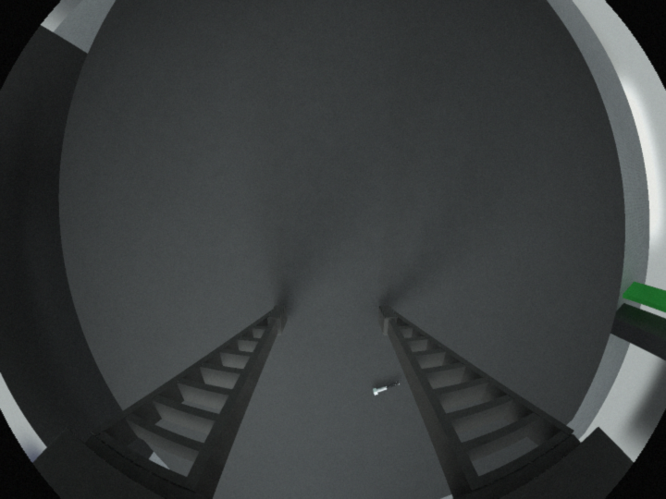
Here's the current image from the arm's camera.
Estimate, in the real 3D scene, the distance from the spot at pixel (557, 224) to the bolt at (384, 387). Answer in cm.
18.8 centimeters
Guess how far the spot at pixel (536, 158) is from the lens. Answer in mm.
117 millimeters
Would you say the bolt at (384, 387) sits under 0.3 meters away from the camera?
Yes
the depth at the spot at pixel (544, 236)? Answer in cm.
12.5 centimeters
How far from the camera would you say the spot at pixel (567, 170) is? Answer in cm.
11.9 centimeters
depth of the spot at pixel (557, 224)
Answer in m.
0.124 meters
